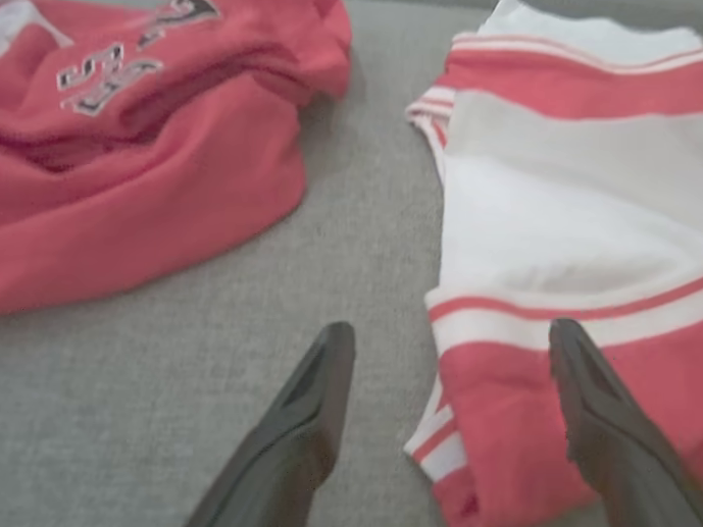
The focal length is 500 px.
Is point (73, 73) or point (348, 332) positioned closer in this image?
point (348, 332)

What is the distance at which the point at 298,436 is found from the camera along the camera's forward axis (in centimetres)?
7.7

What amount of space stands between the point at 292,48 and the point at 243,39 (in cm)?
2.6

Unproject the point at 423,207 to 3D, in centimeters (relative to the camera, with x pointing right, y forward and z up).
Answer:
(2.7, 18.4, 2.1)

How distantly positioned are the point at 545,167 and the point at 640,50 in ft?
0.511

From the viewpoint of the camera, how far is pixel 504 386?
0.387ft

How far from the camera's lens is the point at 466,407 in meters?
0.115

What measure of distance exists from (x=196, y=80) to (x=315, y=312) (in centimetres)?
8.6

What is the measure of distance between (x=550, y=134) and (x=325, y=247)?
0.326ft

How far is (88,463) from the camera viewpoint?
0.433 ft

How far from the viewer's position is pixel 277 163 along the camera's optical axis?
0.590 feet

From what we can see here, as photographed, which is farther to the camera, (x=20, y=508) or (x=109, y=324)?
(x=109, y=324)

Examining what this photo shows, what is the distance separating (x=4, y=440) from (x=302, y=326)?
0.255ft

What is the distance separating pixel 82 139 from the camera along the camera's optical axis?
0.169 metres

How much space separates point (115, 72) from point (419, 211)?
10.5 centimetres

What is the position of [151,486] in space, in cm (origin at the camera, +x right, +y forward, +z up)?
(-4.8, 12.7, -5.4)

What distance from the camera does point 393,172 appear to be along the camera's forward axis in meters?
0.198

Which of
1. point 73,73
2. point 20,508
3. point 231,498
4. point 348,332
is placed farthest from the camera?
point 73,73

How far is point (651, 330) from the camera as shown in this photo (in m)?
0.134

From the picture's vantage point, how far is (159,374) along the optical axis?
14.6cm

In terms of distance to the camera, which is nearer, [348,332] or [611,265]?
[348,332]

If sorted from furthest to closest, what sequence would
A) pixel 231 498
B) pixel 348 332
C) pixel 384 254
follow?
pixel 384 254 → pixel 348 332 → pixel 231 498

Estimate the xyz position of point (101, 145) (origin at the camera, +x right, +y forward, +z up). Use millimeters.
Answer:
(-75, 171, 36)
